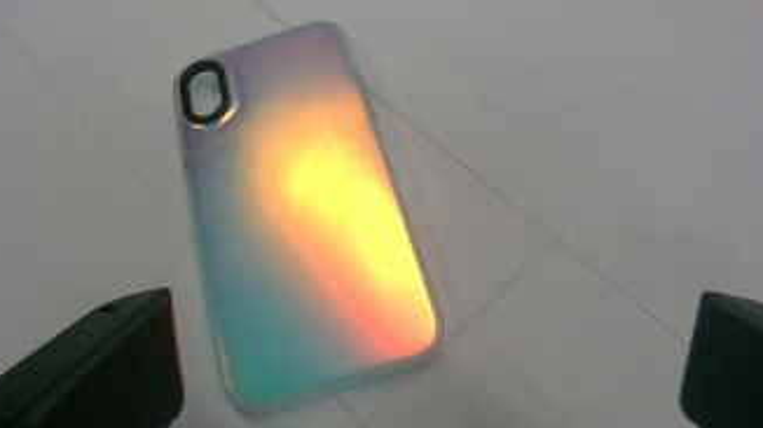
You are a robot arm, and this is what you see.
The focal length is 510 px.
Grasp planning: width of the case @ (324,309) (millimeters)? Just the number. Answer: 73
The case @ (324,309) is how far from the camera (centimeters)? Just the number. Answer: 17.2
